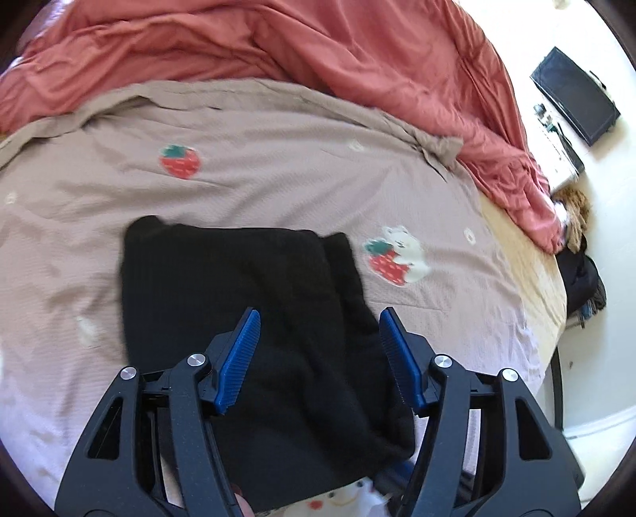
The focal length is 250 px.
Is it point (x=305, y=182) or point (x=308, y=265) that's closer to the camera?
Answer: Comparing how far point (x=305, y=182) and point (x=308, y=265) are from the camera, the nearer is point (x=308, y=265).
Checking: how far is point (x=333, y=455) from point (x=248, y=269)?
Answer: The estimated distance from point (x=248, y=269) to point (x=333, y=455) is 6.2 in.
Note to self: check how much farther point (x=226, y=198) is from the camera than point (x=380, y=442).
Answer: The extra depth of point (x=226, y=198) over point (x=380, y=442) is 4.6 in.
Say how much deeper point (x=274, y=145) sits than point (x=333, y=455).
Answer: Compared with point (x=333, y=455), point (x=274, y=145) is farther from the lens by 7.2 in.
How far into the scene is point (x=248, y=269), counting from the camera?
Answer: Point (x=248, y=269) has a depth from the camera of 7.1 in.
